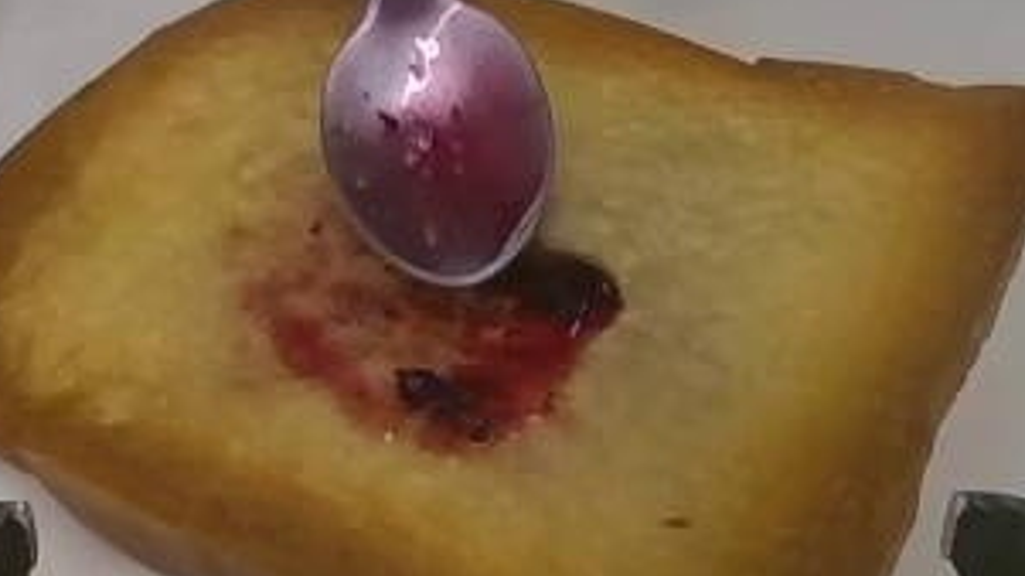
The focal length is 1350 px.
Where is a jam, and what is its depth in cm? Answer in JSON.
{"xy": [434, 366], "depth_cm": 16.2}
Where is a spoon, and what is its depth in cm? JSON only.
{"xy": [440, 148], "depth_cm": 15.9}
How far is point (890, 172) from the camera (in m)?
0.172
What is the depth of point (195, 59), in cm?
21.1
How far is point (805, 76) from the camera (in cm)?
18.5
